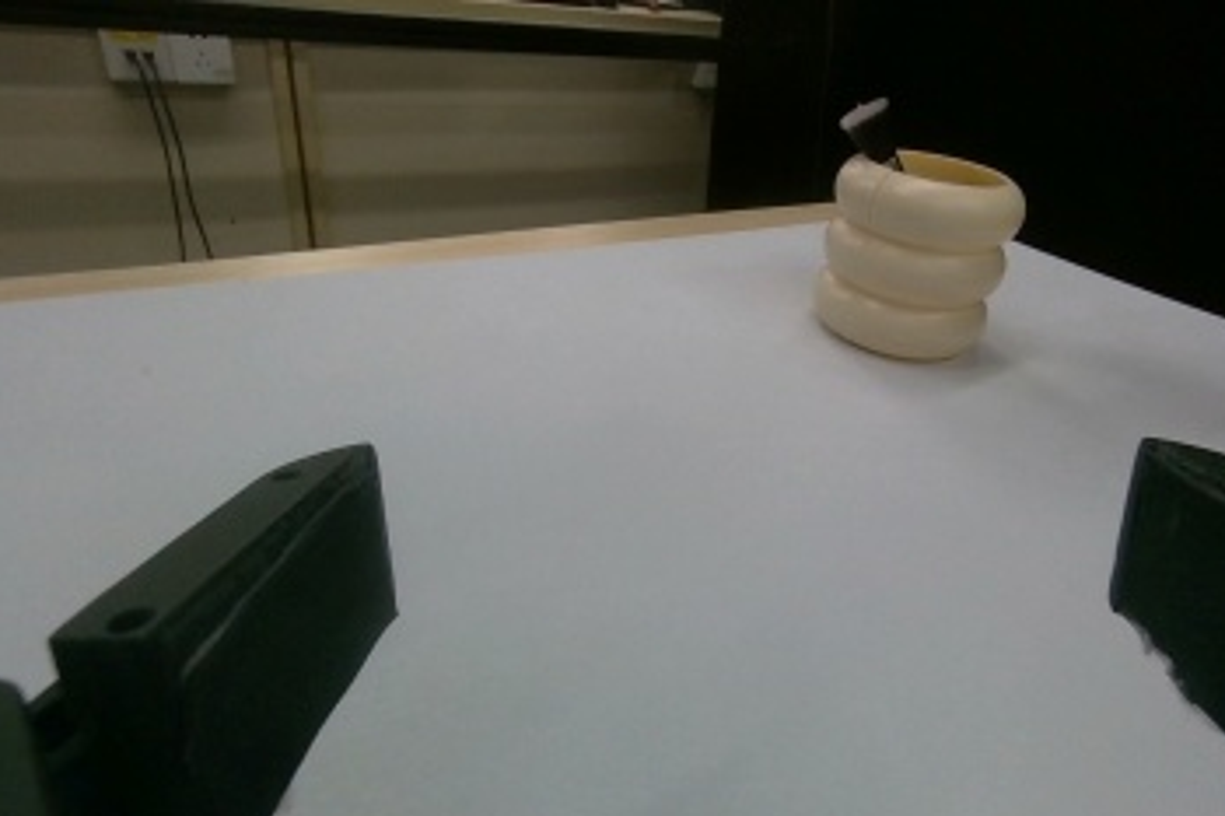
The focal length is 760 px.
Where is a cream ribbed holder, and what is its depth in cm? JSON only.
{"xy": [918, 232], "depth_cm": 38.9}
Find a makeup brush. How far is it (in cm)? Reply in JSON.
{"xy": [862, 124], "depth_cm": 39.7}
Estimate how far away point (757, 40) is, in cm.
135.6
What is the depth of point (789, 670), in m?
0.228
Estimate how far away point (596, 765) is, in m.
0.194
